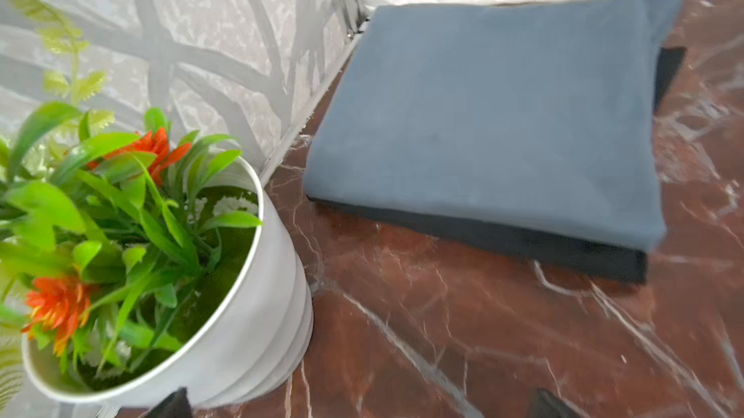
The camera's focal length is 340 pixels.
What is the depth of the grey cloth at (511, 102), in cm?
24.5
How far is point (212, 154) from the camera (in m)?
0.172
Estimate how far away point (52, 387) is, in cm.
14.1
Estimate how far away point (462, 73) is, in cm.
27.7
